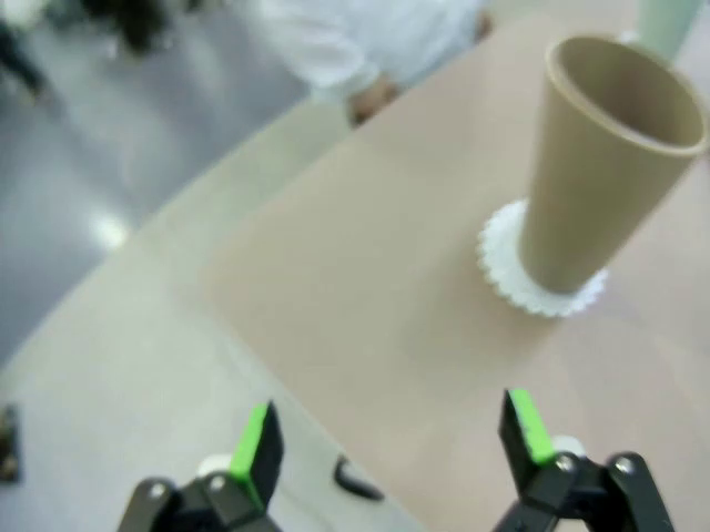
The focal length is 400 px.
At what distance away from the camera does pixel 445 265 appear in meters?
0.286

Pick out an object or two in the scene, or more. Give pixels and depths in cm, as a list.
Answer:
- tan cup (600, 187): 15.6 cm

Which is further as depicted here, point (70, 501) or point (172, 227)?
point (172, 227)

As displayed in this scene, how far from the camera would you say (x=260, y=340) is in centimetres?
27.6

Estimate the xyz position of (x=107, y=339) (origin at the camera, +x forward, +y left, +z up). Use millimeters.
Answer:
(1185, 852, -226)

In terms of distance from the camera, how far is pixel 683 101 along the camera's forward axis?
140 millimetres

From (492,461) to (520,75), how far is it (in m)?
0.376

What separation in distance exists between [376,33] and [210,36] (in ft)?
5.908

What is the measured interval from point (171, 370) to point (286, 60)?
948 mm

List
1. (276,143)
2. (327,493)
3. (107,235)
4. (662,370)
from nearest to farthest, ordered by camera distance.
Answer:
(662,370) < (327,493) < (107,235) < (276,143)

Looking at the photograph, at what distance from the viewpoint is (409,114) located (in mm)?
362

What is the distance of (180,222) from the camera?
140.0 centimetres

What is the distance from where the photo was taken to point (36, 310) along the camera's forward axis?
1.216 meters

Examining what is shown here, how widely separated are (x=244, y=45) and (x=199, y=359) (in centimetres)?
159.1

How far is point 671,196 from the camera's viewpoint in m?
0.290

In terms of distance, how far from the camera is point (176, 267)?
4.237 feet

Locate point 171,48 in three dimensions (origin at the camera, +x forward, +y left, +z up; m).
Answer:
(1.846, 1.036, 1.255)

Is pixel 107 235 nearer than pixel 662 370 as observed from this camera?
No
